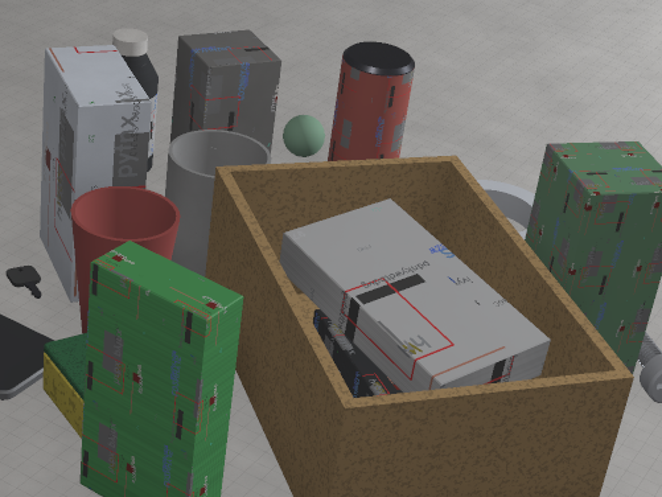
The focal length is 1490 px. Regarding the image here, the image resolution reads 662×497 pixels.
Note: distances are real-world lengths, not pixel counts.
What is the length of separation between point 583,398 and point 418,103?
2.132 ft

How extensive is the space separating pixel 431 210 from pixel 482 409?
306 millimetres

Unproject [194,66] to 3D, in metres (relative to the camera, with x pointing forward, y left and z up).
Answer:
(1.289, 0.118, 0.157)

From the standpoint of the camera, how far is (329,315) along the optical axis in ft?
3.424

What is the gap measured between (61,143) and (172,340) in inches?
12.08

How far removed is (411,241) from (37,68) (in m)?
0.585

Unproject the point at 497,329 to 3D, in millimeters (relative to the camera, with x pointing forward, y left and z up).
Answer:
(1007, -113, -55)

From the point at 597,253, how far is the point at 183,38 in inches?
18.05

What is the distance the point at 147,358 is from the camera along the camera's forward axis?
897 millimetres

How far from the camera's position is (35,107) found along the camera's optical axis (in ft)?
4.699

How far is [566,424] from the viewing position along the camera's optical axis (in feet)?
3.155

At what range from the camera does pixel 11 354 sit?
1.080m

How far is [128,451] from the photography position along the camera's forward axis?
94.0 cm

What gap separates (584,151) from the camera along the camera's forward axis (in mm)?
1054

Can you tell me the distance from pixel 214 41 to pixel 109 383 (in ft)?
1.535

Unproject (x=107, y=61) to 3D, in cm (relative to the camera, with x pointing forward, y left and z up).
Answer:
(114.1, 17.1, 14.3)

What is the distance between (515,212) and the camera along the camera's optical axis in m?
1.359

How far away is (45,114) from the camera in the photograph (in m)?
1.169
